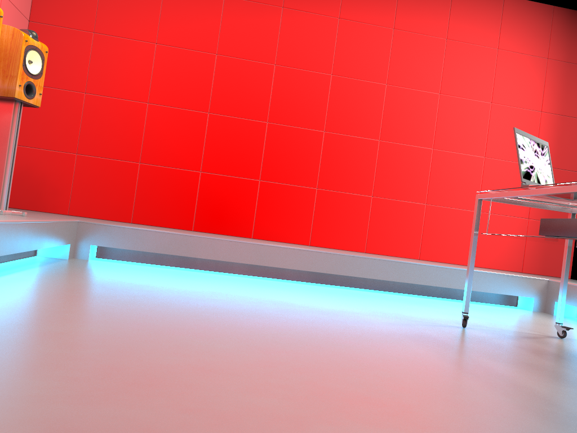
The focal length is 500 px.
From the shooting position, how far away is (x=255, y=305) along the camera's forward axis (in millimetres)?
2341

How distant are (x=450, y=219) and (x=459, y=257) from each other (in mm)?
360

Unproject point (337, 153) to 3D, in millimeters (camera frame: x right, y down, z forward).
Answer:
(429, -547, 4347)

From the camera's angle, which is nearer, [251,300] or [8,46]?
[251,300]

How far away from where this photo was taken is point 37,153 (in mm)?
4003

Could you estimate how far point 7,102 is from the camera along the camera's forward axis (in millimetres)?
2821

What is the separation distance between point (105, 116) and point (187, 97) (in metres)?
0.68

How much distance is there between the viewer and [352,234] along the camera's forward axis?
4364 mm

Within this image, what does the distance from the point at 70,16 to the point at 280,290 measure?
286cm

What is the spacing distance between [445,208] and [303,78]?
5.60ft

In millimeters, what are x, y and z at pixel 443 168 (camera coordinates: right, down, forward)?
(1394, -433, 4488)

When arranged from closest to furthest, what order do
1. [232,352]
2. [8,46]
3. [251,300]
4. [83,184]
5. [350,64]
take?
[232,352], [251,300], [8,46], [83,184], [350,64]

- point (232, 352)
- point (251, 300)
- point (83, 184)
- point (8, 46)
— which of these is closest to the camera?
point (232, 352)

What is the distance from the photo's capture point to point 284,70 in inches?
169

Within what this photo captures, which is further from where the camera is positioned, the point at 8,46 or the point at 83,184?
the point at 83,184

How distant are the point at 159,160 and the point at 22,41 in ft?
5.03

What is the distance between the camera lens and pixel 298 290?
10.4ft

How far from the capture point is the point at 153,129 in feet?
13.5

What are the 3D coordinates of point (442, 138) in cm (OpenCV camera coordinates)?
(138, -70, 448)

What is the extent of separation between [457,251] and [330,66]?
6.55ft

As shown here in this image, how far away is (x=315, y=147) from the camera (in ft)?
14.2

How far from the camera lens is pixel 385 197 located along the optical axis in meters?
4.41

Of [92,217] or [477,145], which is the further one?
[477,145]
